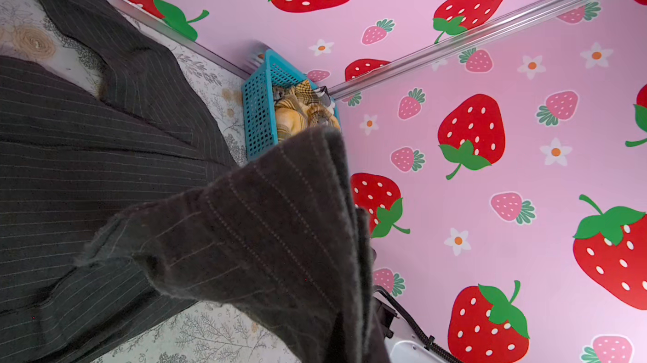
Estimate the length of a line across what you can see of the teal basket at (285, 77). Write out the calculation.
Physical size ≈ 21.0 cm
Edge pixels: (246, 144), (284, 59)
Size in the image = √((284 − 246)² + (144 − 59)²) = 93 px
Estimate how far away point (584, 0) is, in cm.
75.7
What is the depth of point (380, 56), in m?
0.87
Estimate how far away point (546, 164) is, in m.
0.73
